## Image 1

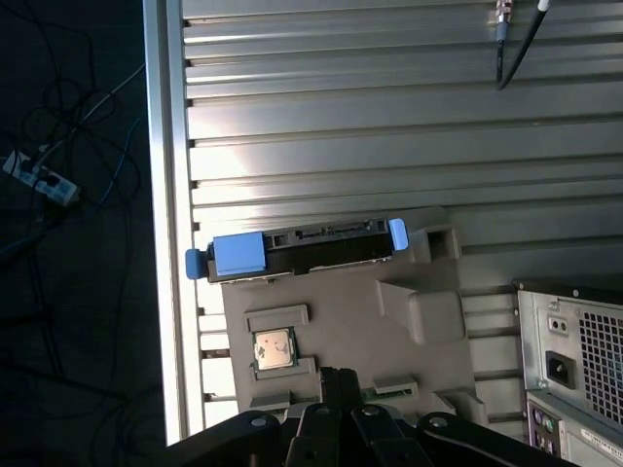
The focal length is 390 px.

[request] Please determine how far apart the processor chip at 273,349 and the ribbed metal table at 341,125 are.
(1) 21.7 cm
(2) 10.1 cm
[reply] 1
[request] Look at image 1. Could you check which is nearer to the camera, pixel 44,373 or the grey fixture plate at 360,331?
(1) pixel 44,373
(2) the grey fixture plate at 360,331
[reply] 2
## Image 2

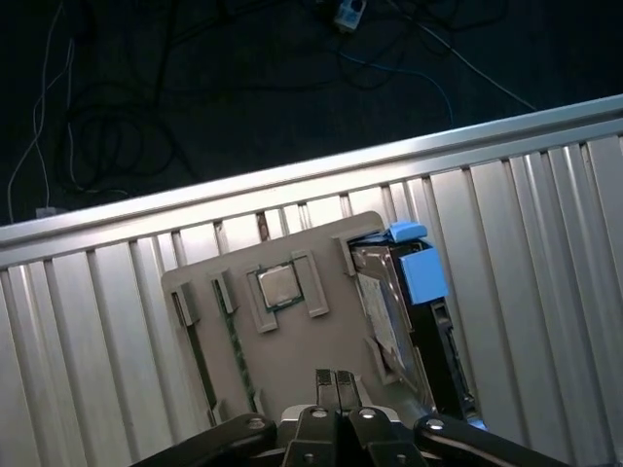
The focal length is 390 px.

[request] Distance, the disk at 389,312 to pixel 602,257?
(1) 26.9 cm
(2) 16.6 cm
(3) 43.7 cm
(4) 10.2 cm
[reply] 1
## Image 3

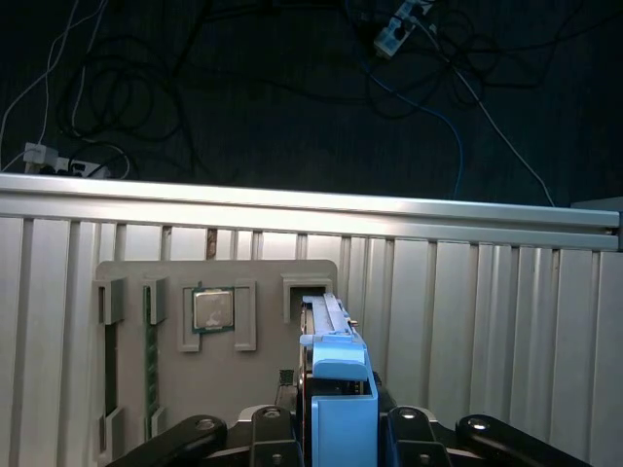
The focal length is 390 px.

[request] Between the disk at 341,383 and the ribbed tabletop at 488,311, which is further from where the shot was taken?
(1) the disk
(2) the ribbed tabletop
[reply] 2
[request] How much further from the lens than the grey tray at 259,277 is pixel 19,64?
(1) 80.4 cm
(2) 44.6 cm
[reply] 1
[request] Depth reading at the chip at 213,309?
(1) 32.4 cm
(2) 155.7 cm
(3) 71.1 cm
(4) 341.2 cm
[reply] 1
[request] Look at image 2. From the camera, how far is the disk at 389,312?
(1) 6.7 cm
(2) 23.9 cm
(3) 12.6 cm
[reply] 2
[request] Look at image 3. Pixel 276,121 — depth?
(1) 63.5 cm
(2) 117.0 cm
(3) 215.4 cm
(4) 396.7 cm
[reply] 2
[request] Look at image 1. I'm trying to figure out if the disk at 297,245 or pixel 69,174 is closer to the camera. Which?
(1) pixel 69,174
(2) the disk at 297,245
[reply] 2
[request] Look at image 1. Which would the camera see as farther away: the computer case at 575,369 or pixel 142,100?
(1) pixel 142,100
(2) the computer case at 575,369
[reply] 1
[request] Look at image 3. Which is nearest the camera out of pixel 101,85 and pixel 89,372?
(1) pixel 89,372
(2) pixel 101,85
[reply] 1
